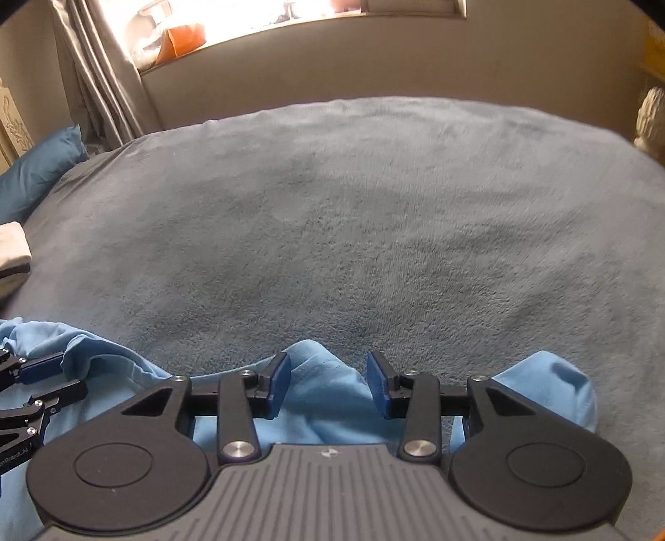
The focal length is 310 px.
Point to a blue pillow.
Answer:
(38, 171)

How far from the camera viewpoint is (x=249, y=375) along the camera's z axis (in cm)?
9.2

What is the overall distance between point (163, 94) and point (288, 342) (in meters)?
1.469

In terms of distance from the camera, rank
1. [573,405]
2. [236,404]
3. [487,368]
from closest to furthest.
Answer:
1. [236,404]
2. [573,405]
3. [487,368]

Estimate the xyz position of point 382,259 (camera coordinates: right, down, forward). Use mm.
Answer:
(37, -18, 217)

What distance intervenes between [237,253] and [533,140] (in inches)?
14.32

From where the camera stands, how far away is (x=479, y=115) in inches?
13.67

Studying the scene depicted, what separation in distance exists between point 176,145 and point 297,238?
0.389 m

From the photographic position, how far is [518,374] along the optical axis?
132mm

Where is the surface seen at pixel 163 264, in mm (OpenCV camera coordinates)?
(-154, -19, 259)

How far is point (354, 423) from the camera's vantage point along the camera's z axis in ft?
0.400

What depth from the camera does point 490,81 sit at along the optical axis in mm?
783

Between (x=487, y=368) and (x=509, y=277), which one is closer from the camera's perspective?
(x=487, y=368)

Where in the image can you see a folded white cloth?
[13,246]

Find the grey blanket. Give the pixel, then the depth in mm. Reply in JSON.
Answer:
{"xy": [353, 229], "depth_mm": 240}

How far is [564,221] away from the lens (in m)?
0.207

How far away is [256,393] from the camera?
0.088 m

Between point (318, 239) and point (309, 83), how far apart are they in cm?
102.6

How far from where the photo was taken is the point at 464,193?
0.246m

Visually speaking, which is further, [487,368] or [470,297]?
[470,297]

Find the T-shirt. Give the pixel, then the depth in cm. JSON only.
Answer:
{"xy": [324, 395], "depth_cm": 12.8}
